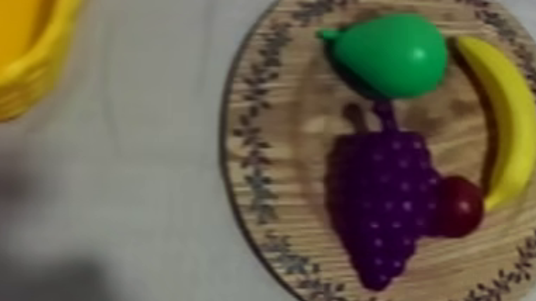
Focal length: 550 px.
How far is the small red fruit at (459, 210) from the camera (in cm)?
42.4
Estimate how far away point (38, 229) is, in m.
0.353
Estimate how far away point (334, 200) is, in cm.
42.6
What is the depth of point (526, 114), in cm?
44.7
